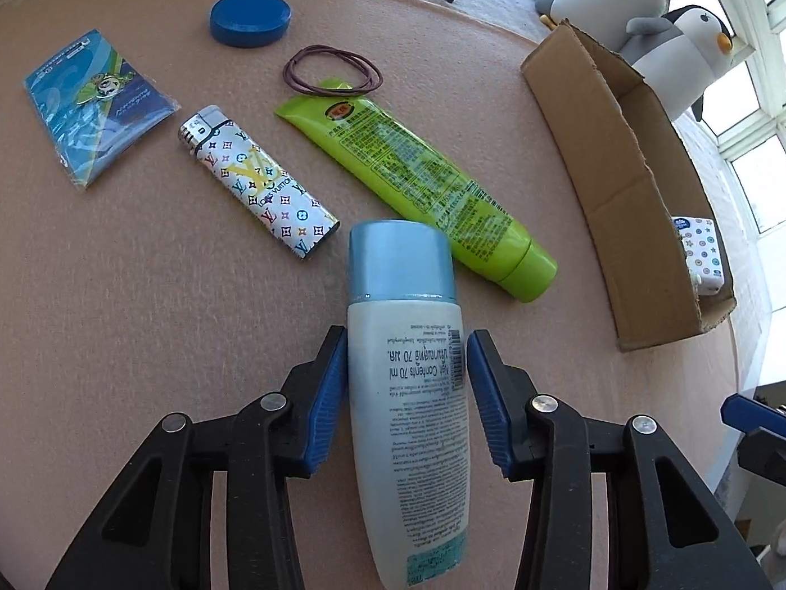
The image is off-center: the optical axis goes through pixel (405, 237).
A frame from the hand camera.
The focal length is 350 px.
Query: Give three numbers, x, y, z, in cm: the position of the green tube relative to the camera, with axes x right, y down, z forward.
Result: (0.4, -2.8, 15.6)
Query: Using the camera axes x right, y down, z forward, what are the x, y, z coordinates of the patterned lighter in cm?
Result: (-5.9, -2.4, 12.2)
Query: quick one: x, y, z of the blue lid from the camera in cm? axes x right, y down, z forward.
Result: (-9.0, -12.7, 15.0)
